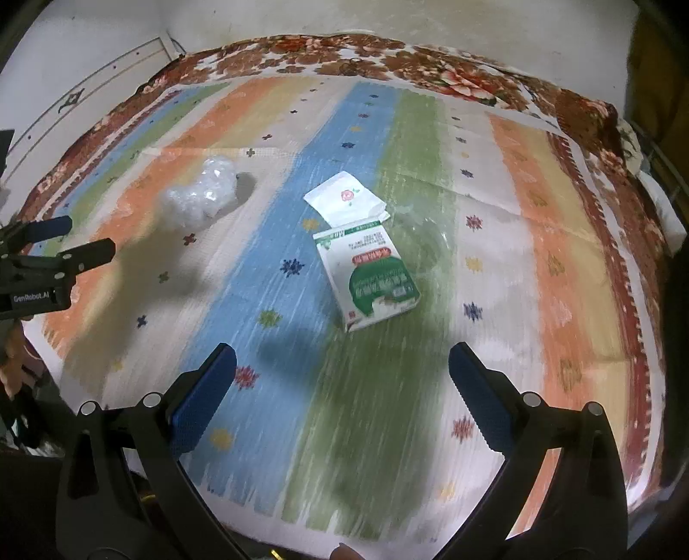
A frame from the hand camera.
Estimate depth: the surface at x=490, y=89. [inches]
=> 21.7 inches
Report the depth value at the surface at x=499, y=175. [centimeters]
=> 36.5 centimeters
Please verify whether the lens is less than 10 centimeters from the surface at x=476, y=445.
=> no
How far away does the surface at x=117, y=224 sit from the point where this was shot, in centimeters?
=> 30.6 centimeters
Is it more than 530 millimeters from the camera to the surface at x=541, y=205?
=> no
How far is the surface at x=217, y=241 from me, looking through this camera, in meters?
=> 0.283 meters
